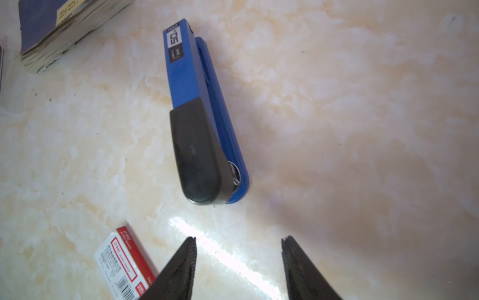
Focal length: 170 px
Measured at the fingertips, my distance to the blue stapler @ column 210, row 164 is 0.046 m.
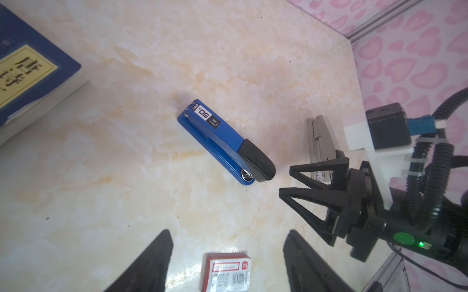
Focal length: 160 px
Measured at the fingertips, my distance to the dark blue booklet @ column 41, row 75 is 0.211 m.
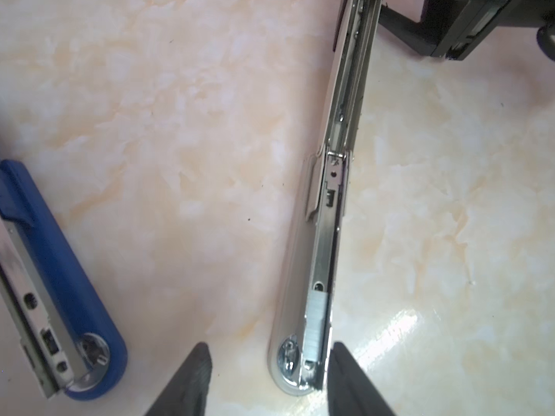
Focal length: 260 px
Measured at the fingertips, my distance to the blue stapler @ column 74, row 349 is 0.112 m.
